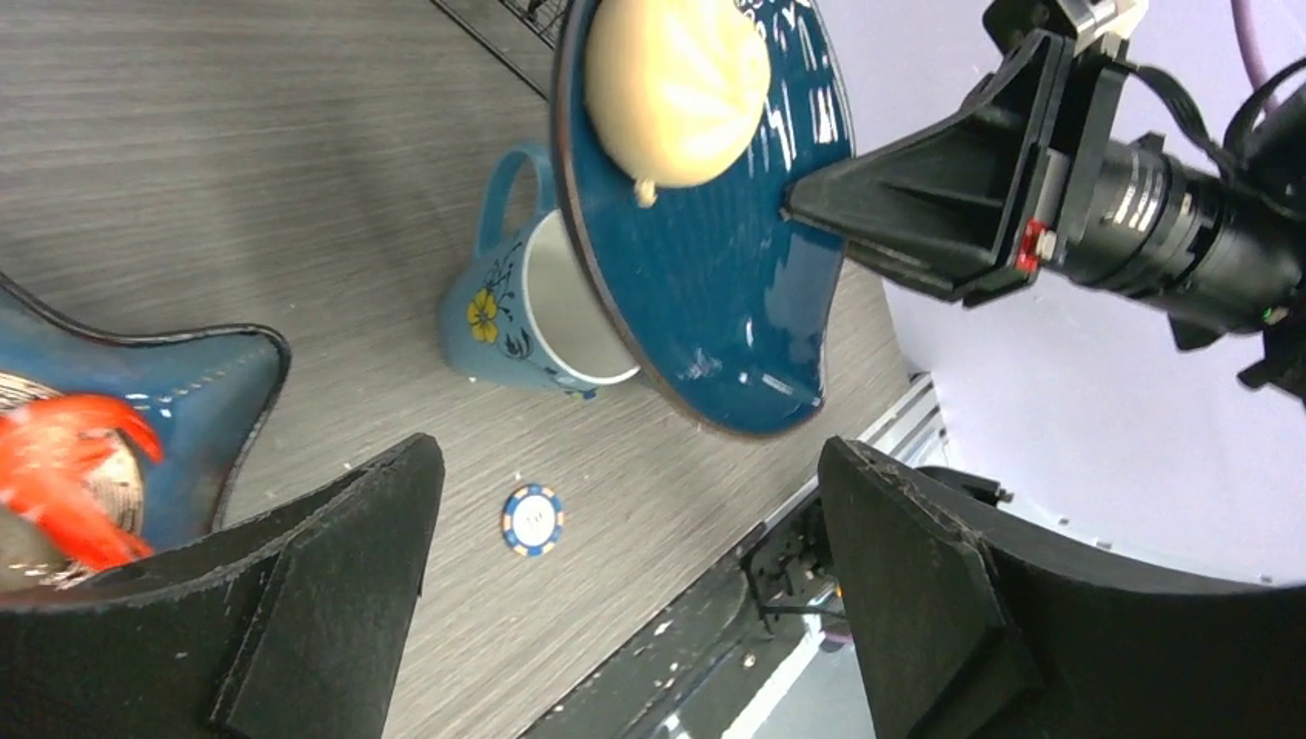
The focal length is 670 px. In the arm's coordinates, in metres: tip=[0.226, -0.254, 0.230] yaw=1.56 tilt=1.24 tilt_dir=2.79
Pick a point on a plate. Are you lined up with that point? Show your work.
Plate: at (713, 276)
Spot straight below the gripper: (308, 488)
Gap right in the image ≈ 0.061 m
Gap up in the image ≈ 0.066 m
Image right, in the arm's axes = (cos(yaw), sin(yaw)) = (cos(1.56), sin(1.56)) = (0.011, 1.000)
Image up, in the arm's axes = (-sin(yaw), cos(yaw)) = (-1.000, 0.011)
Move = gap right * image right + gap up * image up = 0.061 * (0.011, 1.000) + 0.066 * (-1.000, 0.011) = (-0.065, 0.062) m
Goal = tip + move = (0.226, -0.254) + (-0.065, 0.062) = (0.161, -0.192) m
Length of the move = sqrt((-0.065)^2 + 0.062^2) = 0.090 m
Lined up (within 0.02 m)? 0.090 >= 0.02, so no
